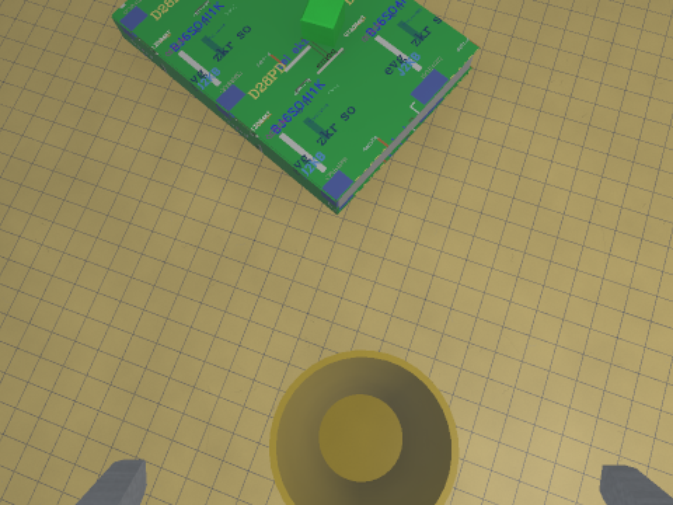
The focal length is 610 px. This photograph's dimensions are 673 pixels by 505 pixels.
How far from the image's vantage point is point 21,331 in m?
0.383

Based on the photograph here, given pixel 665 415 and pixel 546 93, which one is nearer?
pixel 665 415

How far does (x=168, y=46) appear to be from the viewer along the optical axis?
405mm

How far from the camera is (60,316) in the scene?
15.15 inches

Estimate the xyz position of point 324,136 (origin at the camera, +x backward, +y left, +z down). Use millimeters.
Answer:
(-385, 8, -74)

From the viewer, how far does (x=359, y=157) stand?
1.248ft

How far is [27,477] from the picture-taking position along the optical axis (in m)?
0.359

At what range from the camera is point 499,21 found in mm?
432

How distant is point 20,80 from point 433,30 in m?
0.295

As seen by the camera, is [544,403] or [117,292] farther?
[117,292]

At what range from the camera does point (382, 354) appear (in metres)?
0.262

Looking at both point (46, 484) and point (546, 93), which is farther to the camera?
point (546, 93)

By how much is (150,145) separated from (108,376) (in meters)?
0.157

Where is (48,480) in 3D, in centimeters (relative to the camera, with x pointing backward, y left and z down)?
(-35.9, 17.2, 13.6)

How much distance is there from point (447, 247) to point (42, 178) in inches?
10.92

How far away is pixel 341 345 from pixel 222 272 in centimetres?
9.0

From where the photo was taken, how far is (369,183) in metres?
0.403
